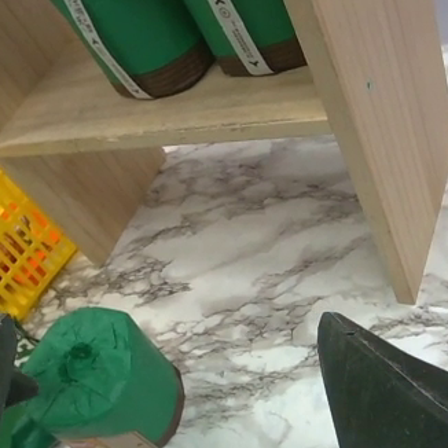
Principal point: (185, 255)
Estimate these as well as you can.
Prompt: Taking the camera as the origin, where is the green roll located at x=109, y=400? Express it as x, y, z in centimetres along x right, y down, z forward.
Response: (-5.9, 11.3, 42.1)

